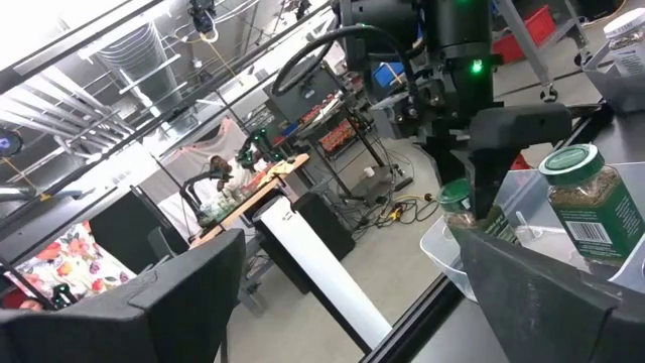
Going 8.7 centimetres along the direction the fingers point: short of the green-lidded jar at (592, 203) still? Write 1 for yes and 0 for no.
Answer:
1
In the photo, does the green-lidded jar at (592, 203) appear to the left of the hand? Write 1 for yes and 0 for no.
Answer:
0
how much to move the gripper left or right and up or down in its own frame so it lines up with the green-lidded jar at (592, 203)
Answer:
right by 21.0 centimetres and down by 5.0 centimetres
